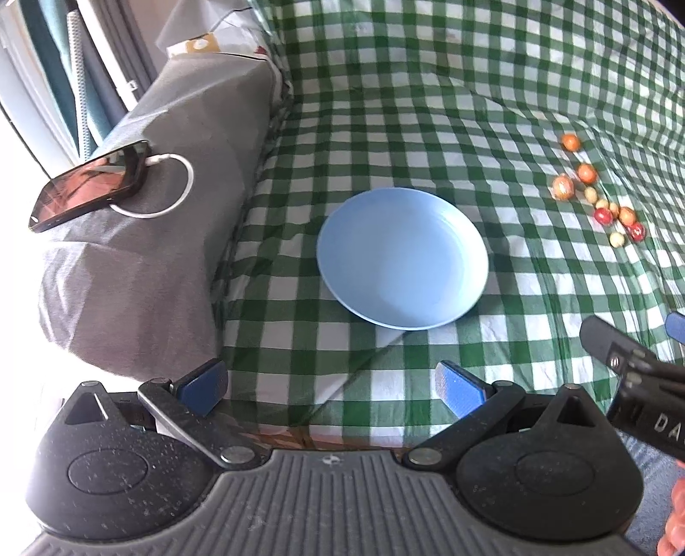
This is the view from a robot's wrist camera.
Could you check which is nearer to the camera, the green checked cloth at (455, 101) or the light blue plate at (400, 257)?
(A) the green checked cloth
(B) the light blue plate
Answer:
(B)
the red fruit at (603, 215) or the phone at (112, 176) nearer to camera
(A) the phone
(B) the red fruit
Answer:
(A)
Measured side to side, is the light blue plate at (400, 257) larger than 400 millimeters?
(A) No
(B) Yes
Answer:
(A)
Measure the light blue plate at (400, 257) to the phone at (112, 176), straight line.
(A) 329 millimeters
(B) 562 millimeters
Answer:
(A)
